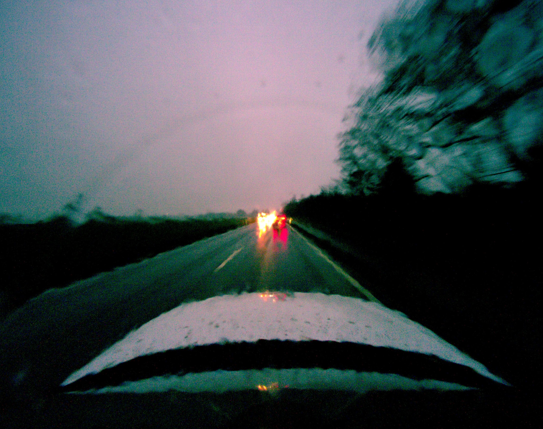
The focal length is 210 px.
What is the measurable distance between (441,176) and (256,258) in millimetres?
10294

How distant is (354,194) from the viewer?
24669 millimetres

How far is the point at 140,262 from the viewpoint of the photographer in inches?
310

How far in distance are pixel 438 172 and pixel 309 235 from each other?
27.9 ft

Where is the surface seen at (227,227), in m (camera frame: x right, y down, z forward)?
(-5.63, 1.70, 26.65)

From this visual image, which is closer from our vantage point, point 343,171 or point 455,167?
point 455,167

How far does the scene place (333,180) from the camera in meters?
34.6

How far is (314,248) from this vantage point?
30.5 ft

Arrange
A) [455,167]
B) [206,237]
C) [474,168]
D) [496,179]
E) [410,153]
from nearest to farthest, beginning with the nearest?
[410,153] < [474,168] < [455,167] < [496,179] < [206,237]

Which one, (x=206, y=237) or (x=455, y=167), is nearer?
(x=455, y=167)

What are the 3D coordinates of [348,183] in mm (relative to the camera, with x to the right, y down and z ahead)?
(10598, -4211, 28129)

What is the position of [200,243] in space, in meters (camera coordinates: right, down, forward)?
(-4.57, 1.82, 13.44)

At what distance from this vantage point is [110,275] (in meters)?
6.41

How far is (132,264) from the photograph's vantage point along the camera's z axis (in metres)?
7.56

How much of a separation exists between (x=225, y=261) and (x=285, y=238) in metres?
18.8

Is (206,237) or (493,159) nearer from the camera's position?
(493,159)

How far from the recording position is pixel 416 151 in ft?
25.4

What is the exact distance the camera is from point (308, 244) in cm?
1084

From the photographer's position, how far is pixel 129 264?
26.3ft

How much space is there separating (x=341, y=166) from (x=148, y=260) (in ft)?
38.0

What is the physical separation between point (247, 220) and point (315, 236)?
2713 centimetres

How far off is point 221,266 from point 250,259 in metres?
1.17

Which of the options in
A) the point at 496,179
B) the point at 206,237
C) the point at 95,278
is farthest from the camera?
the point at 206,237
